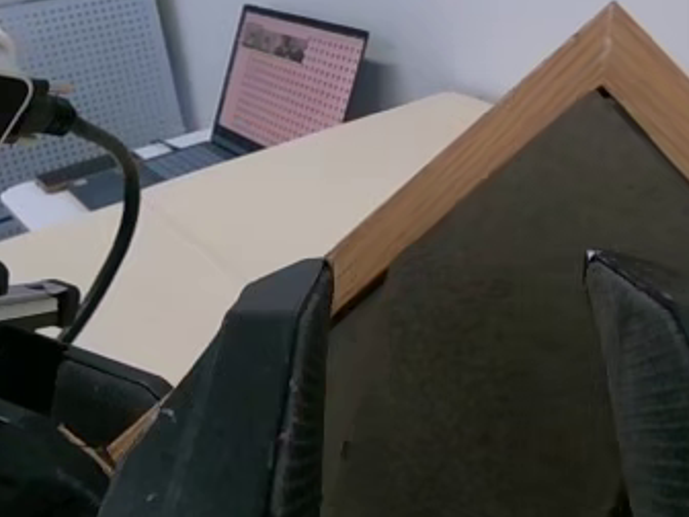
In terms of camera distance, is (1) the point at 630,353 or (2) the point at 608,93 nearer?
(1) the point at 630,353

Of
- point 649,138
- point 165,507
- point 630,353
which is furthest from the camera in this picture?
point 649,138

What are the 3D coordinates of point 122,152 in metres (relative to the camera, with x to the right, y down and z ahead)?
(-0.064, -0.031, 0.233)

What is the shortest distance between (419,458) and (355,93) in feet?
3.052

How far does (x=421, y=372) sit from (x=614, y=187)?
40 millimetres

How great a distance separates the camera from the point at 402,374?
0.412ft

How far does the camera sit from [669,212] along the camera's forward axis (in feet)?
0.372

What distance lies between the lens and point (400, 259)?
0.427 feet

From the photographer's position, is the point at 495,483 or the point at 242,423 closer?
the point at 242,423

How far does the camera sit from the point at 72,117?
209 mm

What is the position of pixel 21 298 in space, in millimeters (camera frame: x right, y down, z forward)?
(-79, 10, 201)

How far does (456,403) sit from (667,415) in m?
0.049

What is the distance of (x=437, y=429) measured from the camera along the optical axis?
0.121 m

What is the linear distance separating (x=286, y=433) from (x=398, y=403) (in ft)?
0.199

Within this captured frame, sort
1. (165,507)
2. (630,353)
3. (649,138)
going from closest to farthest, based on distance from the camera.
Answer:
1. (165,507)
2. (630,353)
3. (649,138)

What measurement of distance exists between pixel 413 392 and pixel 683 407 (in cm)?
5.7

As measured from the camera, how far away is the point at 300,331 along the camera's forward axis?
0.257ft

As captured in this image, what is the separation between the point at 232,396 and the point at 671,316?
1.64 inches

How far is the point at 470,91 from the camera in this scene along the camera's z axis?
85.6 cm

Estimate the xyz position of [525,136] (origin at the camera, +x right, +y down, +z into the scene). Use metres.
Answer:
(0.029, -0.019, 0.124)

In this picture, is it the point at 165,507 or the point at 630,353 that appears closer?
the point at 165,507

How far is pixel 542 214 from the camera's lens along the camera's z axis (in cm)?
12.1

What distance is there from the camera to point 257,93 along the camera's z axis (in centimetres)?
111.6
